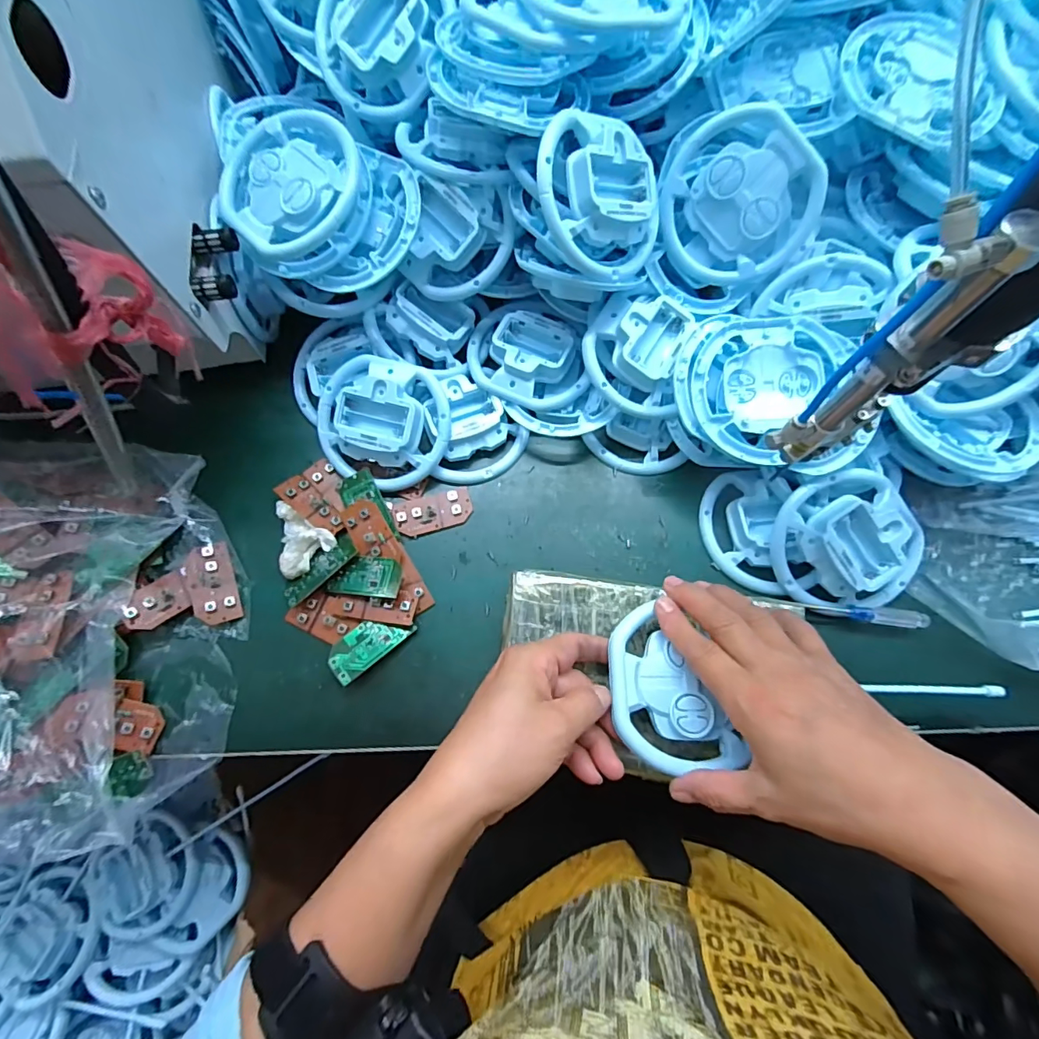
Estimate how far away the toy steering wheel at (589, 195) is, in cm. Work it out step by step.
Opposite edges: (597, 114), (597, 279)
Actual span ≈ 10.8 cm
Span in pixels = 279 − 114 = 165 px
Focal length ≈ 500 px
Distance from the camera = focal length × actual span ÷ span in pixels = 500 × 10.8 ÷ 165 = 32.7 cm
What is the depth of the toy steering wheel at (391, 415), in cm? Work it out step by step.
Opposite edges: (384, 358), (385, 493)
Actual span ≈ 10.4 cm
Span in pixels = √((385 − 384)² + (493 − 358)²) = 135 px
Distance from the camera = focal length × actual span ÷ span in pixels = 500 × 10.4 ÷ 135 = 38.5 cm
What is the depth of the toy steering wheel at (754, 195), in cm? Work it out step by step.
Opposite edges: (748, 103), (748, 288)
Actual span ≈ 13.2 cm
Span in pixels = 288 − 103 = 185 px
Distance from the camera = focal length × actual span ÷ span in pixels = 500 × 13.2 ÷ 185 = 35.7 cm
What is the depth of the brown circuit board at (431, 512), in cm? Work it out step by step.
Opposite edges: (393, 520), (472, 504)
Actual span ≈ 6.2 cm
Span in pixels = √((472 − 393)² + (520 − 504)²) = 81 px
Distance from the camera = focal length × actual span ÷ span in pixels = 500 × 6.2 ÷ 81 = 38.3 cm
